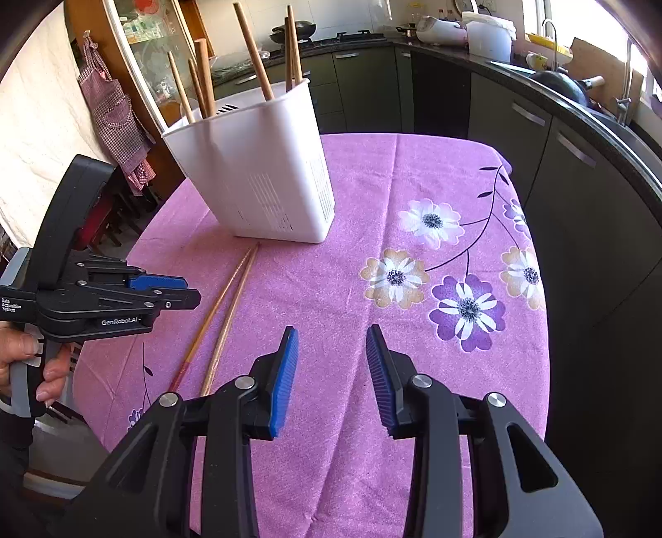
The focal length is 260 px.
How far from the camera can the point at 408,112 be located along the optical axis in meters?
1.380

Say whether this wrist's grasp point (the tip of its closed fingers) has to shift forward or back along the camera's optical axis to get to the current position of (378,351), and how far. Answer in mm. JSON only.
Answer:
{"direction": "back", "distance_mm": 31}

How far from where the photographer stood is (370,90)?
137.8 cm

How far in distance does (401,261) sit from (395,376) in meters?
0.170

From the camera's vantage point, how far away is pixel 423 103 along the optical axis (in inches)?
43.15

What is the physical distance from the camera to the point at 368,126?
1.618 m

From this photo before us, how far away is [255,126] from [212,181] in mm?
92

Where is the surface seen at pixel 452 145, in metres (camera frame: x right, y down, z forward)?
(0.203, -0.208, 0.343)

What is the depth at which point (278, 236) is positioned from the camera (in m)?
0.277

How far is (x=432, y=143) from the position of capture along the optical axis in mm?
355

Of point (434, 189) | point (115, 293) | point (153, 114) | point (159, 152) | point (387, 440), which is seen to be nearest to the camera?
point (115, 293)

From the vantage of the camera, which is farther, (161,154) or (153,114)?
(161,154)

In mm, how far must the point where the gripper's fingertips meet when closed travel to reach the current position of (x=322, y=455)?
103

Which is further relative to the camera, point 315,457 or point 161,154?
point 161,154

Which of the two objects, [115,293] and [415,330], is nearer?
[115,293]

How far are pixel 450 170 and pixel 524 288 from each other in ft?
0.642

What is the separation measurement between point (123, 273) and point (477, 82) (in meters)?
1.020

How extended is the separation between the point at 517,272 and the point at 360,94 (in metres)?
1.698

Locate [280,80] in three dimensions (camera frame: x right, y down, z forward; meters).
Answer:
(-0.310, -1.233, 1.269)

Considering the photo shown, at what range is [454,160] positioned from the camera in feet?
1.044

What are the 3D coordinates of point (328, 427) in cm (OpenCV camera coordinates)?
(0.0, 11.6, 16.8)

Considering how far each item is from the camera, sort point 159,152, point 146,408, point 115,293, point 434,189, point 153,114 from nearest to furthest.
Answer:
point 115,293 → point 146,408 → point 434,189 → point 153,114 → point 159,152

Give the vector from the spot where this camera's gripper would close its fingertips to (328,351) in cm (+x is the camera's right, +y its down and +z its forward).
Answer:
(-0.1, 2.8, 7.5)

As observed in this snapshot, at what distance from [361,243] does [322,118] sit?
1.660 meters

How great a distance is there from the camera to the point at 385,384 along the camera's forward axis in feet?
0.268

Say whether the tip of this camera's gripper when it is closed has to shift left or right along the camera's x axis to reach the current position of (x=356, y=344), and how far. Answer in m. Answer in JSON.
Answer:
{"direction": "right", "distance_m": 0.022}

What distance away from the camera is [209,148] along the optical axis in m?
0.185
